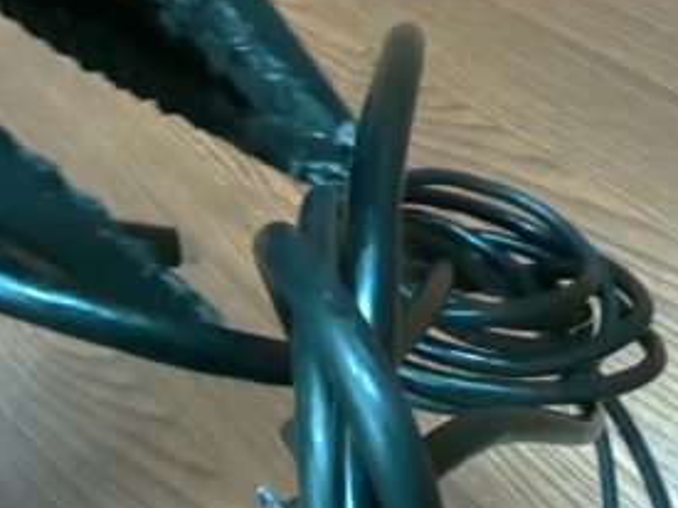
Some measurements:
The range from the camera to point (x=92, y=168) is 24 in.
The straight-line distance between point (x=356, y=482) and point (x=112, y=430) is 18 in.
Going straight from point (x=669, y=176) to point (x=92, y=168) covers 16 in.
